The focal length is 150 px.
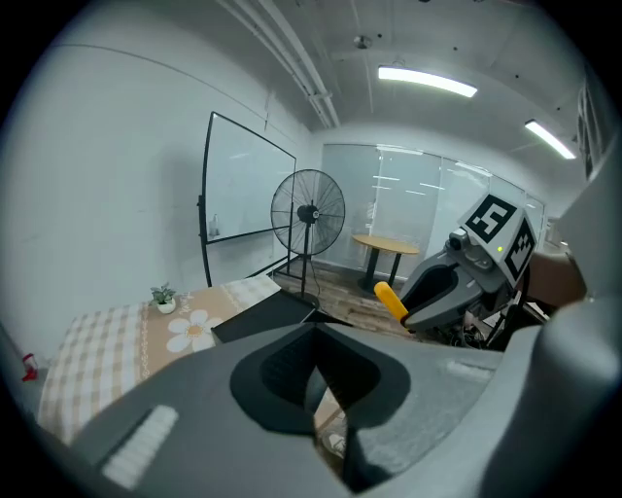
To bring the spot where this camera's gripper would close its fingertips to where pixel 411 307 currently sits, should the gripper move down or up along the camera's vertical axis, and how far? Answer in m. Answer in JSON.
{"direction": "down", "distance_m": 0.031}

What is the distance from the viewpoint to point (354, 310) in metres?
1.580

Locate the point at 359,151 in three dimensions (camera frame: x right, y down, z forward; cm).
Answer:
(83.4, -173.4, 221.1)

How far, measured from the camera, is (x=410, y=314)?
0.149m

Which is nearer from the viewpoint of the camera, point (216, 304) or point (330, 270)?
point (216, 304)

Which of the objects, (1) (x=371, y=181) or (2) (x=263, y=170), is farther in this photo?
(1) (x=371, y=181)

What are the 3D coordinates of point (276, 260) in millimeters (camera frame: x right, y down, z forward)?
(-533, 152, 2195)

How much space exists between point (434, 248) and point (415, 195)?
0.968 meters

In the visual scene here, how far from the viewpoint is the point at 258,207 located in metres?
1.265

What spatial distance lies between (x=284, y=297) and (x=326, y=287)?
1640mm

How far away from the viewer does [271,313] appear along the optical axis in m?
0.359

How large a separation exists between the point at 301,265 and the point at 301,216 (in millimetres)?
1489

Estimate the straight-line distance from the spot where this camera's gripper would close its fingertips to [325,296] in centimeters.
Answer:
178.9

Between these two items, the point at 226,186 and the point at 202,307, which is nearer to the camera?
the point at 202,307

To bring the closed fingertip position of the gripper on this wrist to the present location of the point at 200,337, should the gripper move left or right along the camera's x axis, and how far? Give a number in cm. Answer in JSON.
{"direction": "left", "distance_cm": 30.4}

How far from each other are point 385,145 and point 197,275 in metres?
3.151

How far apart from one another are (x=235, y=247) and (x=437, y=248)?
3022 millimetres

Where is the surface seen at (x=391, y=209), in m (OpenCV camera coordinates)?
(1.353, -0.691, 2.261)

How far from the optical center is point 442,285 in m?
0.167

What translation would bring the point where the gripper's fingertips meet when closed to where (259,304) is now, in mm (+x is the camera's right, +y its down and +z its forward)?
(-154, 99, 272)

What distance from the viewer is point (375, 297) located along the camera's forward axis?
1.869m

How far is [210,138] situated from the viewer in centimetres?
68.1

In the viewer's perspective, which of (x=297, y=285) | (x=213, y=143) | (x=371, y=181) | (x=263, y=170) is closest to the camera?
(x=213, y=143)

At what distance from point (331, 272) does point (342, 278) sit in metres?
0.239

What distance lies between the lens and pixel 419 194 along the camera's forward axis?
6.602 ft

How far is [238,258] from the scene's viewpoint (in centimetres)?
150.7

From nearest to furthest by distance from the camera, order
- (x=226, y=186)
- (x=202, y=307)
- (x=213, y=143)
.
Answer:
(x=202, y=307), (x=213, y=143), (x=226, y=186)
